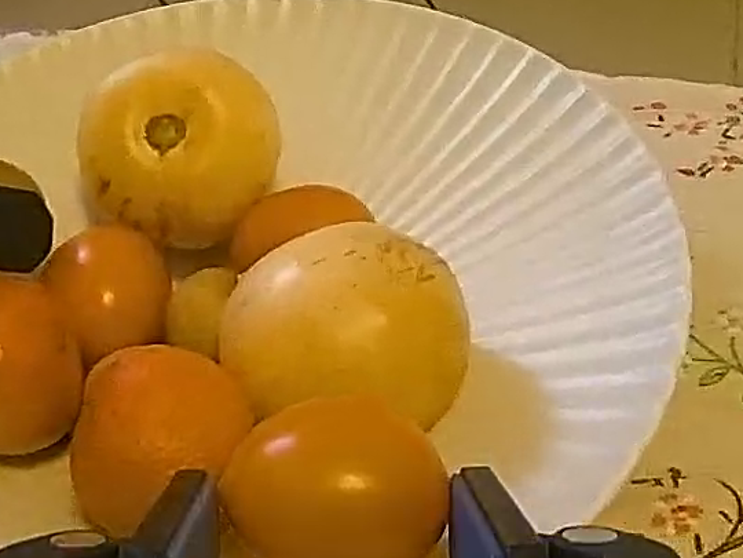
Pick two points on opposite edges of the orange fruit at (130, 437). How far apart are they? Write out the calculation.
True size ≈ 3.5 cm
Endpoints: (71, 478), (225, 373)
Apparent size = √((225 − 71)² + (478 − 373)²) = 186 px
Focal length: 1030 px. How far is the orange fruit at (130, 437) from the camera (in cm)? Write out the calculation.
Distance = focal length × true size ÷ apparent size = 1030 × 3.5 ÷ 186 = 19.4 cm
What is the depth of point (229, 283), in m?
0.230
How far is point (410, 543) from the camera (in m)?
0.151
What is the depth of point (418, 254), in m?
0.199
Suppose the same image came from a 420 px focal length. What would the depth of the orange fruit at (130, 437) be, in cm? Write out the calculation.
Distance = focal length × true size ÷ apparent size = 420 × 3.5 ÷ 186 = 7.9 cm
